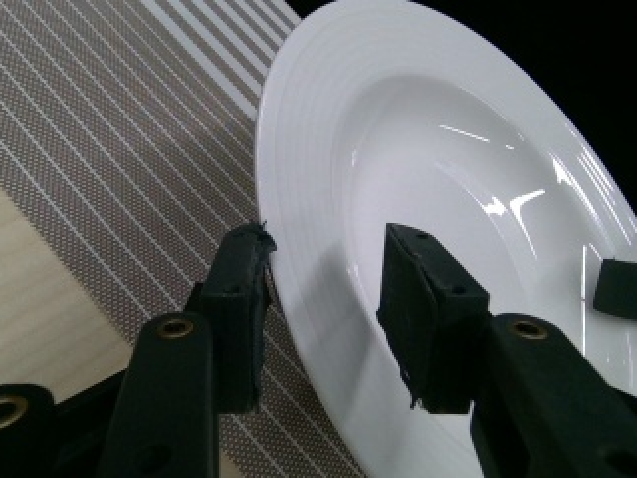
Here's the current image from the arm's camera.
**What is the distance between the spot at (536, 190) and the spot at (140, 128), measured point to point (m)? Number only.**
0.208

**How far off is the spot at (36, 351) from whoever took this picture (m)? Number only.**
0.151

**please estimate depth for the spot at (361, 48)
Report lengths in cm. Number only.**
17.0

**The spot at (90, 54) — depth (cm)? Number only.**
23.8

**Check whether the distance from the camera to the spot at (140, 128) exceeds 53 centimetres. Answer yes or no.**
no

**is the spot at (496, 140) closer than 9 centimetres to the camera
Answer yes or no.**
no

